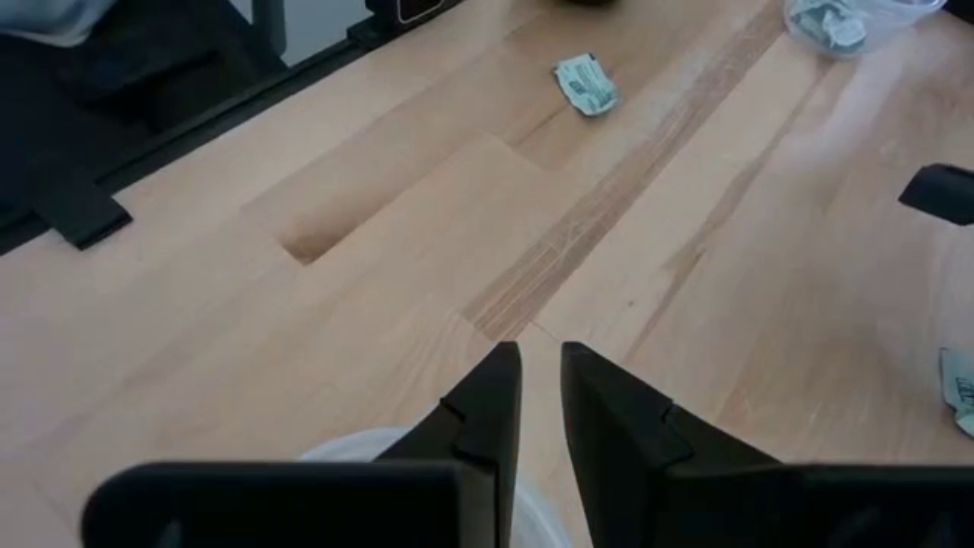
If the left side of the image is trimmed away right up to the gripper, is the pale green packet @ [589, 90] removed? no
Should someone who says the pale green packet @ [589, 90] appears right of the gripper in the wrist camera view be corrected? no
